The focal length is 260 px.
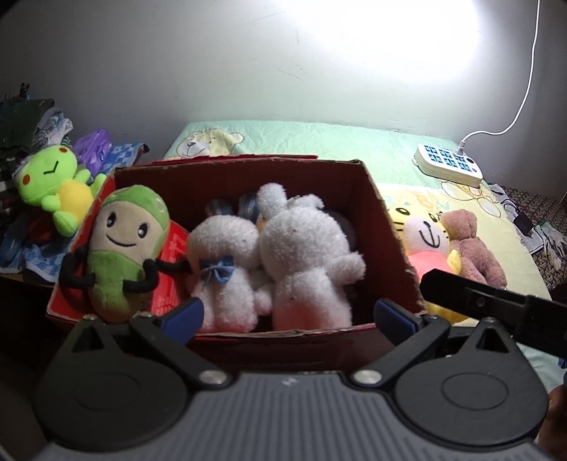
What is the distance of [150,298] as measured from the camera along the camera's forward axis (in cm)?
20.5

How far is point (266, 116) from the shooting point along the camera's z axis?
61.7 centimetres

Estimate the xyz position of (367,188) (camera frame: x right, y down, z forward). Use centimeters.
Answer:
(7.8, -4.9, 26.4)

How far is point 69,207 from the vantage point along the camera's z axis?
324mm

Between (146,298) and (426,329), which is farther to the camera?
(146,298)

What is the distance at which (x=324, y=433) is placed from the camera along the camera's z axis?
4.1 cm

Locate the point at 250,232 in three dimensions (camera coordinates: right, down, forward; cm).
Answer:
(-3.8, -0.3, 23.6)

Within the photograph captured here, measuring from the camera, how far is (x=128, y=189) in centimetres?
21.4

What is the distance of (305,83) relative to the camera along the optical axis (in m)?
0.555

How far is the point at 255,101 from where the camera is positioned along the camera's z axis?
58.6 cm

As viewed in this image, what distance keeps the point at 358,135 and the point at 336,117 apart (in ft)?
0.271

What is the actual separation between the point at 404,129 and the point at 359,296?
0.571m

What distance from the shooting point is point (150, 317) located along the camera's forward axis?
0.092 meters

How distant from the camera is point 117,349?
63mm

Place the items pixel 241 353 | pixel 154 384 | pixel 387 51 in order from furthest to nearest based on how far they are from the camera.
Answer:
1. pixel 387 51
2. pixel 241 353
3. pixel 154 384

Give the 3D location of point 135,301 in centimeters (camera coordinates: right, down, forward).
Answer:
(-13.6, 5.7, 19.5)

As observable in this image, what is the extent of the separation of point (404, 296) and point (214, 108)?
61.3 centimetres

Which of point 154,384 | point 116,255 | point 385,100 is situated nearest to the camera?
point 154,384

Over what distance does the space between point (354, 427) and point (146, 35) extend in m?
0.726

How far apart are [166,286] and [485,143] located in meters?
0.937

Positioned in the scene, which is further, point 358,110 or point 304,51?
point 358,110

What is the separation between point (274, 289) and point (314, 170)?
13.9 centimetres

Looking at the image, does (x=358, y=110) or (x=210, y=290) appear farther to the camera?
(x=358, y=110)
